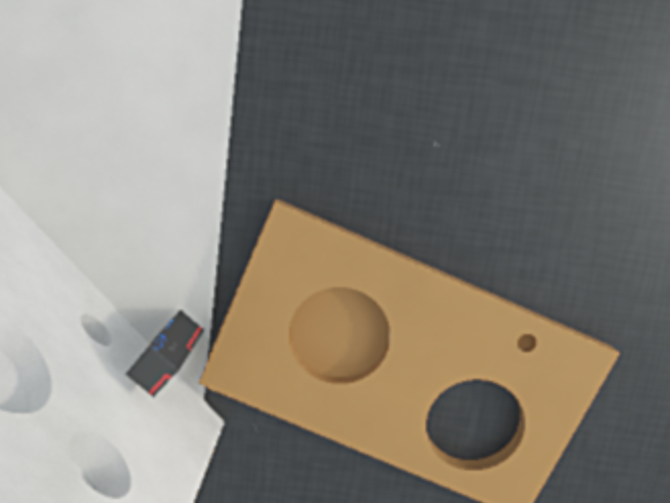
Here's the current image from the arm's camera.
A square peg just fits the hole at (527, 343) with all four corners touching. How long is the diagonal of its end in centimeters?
About 0.9 centimeters

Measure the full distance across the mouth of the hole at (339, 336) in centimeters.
About 4.7 centimeters

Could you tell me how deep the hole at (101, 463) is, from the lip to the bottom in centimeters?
About 1.6 centimeters

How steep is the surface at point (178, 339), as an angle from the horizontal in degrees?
About 90°

